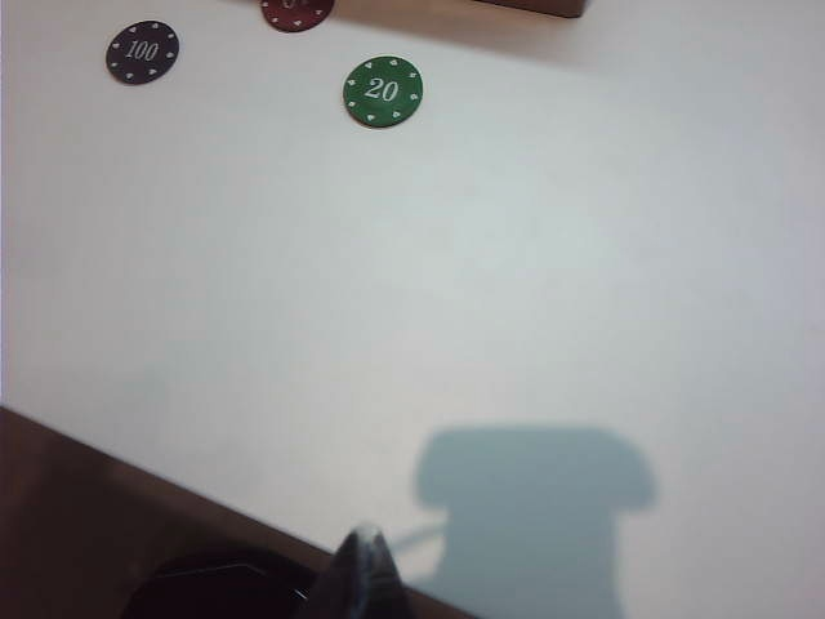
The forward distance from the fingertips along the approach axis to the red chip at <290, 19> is 11 in.
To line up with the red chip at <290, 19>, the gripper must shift left.
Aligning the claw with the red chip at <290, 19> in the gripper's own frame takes 2 in left and 2 in up.
